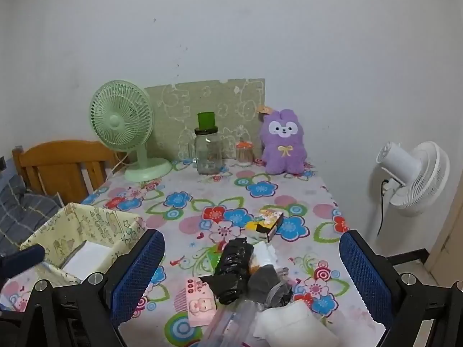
**Question:** What's the 3D distance the pink card at (202, 308) to the purple plush at (282, 132)? Report lengths in inches. No need to be exact. Tell me briefly.
**Answer:** Just about 21 inches.

**Question:** check: width of the purple plush < 2 inches?
**Answer:** no

**Question:** How much distance separates the camera from the pink card? Report lengths in inches. No need to be exact. Answer in a sentence.
**Answer:** The depth is 10 inches.

**Question:** distance from camera to the purple plush? Report lengths in inches. No need to be exact. Tell me briefly.
**Answer:** About 26 inches from the camera.

